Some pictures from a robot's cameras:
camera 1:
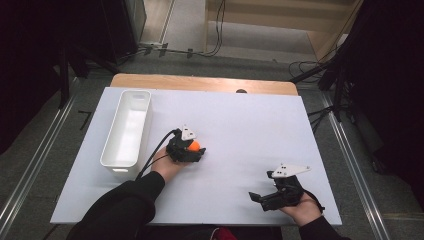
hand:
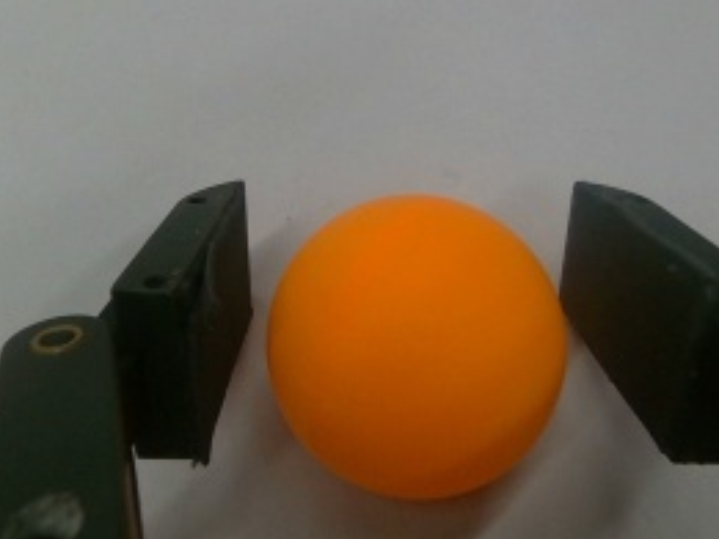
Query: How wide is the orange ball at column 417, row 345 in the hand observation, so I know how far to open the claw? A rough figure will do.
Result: 4 cm
